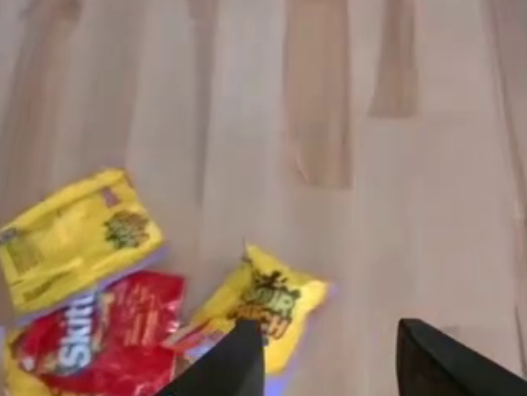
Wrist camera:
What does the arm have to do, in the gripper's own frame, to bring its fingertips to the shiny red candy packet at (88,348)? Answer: Left by 0.106 m; down by 0.072 m; forward by 0.122 m
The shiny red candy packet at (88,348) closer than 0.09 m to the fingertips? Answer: No
